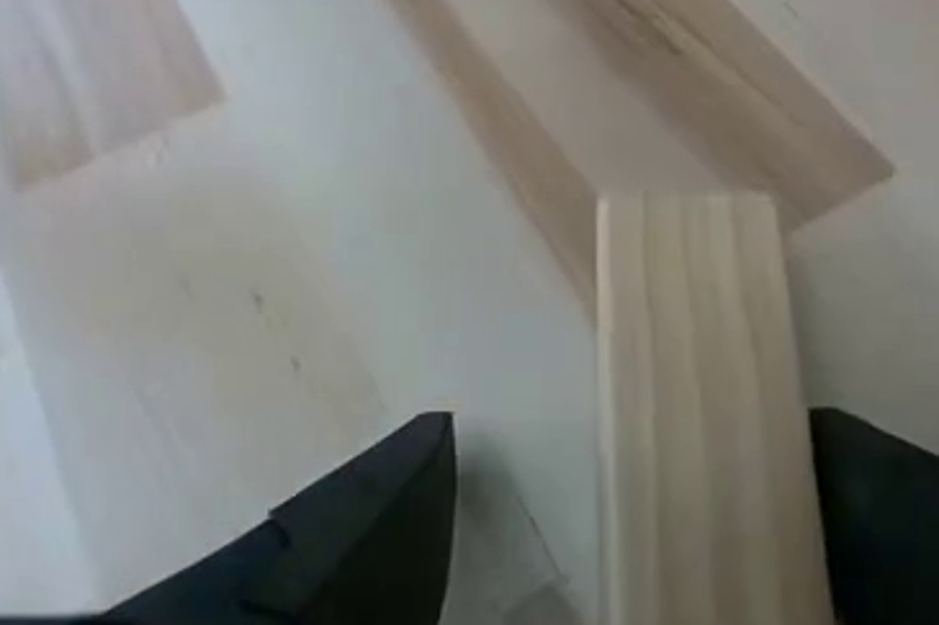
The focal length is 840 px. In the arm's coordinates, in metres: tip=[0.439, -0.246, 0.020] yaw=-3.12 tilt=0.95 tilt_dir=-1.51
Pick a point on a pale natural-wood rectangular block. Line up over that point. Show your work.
Pale natural-wood rectangular block: pixel (706, 479)
Spot straight below the gripper: (626, 455)
Gap right in the image ≈ 0.009 m
Gap up in the image ≈ -0.008 m
Image right, in the arm's axes = (cos(yaw), sin(yaw)) = (cos(-3.12), sin(-3.12)) = (-1.000, -0.022)
Image up, in the arm's axes = (-sin(yaw), cos(yaw)) = (0.022, -1.000)
Move = gap right × image right + gap up × image up = 0.009 × (-1.000, -0.022) + (-0.008) × (0.022, -1.000) = (-0.009, 0.008) m
Goal = tip + move = (0.439, -0.246) + (-0.009, 0.008) = (0.430, -0.238) m
Length of the move = √((-0.009)² + 0.008²) = 0.012 m
Lined up already (within 0.02 m)? 0.012 < 0.02, so yes
